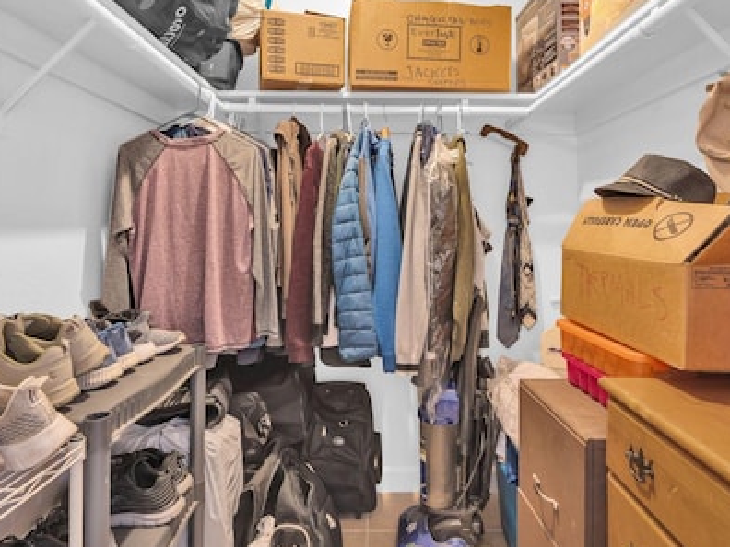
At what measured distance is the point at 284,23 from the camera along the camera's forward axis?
1905mm

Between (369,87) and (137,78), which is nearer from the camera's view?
(137,78)

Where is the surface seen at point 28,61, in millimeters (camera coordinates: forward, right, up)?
(1265, -914, 584)

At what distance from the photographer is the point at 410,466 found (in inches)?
98.1

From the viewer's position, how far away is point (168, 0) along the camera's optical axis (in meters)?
1.40

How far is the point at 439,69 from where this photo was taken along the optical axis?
195 cm

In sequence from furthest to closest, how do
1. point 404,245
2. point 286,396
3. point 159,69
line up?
point 286,396
point 404,245
point 159,69

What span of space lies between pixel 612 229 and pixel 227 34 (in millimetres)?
1674

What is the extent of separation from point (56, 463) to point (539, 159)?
7.46 ft

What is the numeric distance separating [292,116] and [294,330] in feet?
3.09

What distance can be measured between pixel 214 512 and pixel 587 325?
51.7 inches

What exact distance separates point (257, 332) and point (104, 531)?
2.81 ft

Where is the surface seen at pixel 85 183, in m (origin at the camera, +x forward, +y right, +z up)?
(1.58, -0.92, 0.31)

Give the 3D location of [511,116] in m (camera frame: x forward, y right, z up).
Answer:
(2.04, 0.67, 0.72)

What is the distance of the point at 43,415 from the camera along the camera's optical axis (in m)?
0.82

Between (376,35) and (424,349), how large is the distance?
1.32 meters

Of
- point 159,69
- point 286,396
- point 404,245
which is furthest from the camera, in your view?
point 286,396

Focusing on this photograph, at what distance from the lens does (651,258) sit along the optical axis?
0.86 meters

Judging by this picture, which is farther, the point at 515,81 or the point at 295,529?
the point at 515,81

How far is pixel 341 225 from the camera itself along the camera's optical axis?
1731 mm

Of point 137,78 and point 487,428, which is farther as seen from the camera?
point 487,428

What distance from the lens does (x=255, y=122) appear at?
231cm

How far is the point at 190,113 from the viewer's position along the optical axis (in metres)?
1.99
